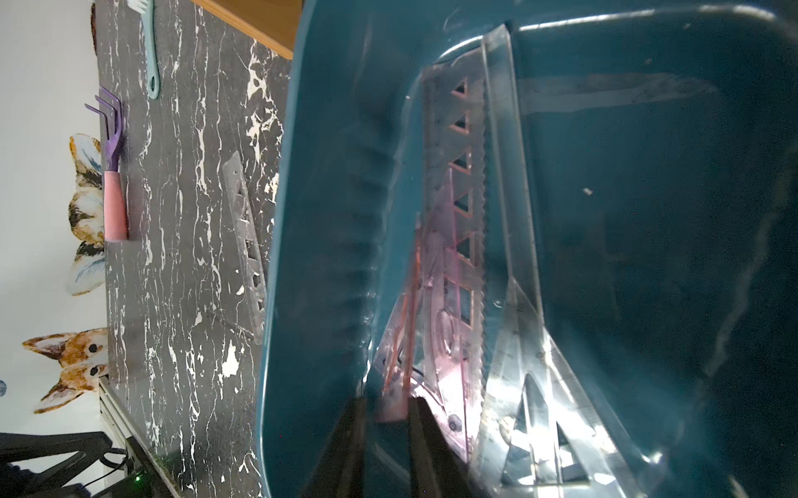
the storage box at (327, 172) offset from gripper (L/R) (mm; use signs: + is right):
-28
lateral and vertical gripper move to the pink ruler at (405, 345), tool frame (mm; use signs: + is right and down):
+9, +24
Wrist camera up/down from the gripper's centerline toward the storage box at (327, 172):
up
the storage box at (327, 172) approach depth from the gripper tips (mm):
63
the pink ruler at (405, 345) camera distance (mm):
154
